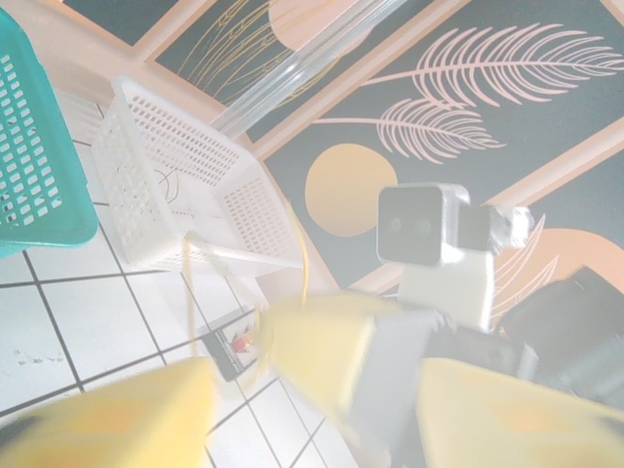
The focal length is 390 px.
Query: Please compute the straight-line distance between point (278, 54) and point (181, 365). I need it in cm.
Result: They're about 72.8cm apart.
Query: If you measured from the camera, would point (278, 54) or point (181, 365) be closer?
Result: It's point (181, 365).
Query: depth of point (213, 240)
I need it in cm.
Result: Maybe 65.4cm.
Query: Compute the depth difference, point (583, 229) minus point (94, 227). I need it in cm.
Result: 30.8cm.
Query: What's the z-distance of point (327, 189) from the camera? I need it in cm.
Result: Roughly 74.8cm.
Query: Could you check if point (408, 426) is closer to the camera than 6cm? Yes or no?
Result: No
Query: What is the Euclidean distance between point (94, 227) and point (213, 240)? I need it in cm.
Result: Estimated: 36.0cm.
